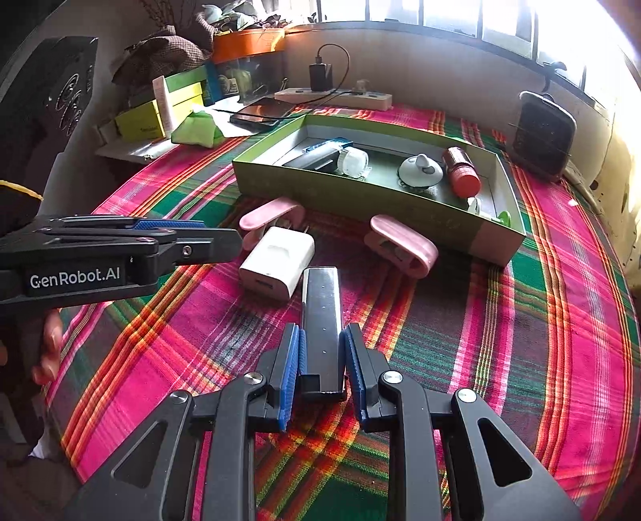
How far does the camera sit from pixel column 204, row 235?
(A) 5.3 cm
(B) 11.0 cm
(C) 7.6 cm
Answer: (B)
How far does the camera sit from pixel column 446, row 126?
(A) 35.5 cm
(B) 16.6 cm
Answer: (A)
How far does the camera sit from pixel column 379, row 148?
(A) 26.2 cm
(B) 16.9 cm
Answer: (A)
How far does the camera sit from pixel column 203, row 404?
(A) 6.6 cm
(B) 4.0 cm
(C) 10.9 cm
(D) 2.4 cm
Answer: (A)
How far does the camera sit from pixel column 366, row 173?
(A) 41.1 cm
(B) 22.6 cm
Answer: (B)
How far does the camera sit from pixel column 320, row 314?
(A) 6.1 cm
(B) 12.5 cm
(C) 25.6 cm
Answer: (B)
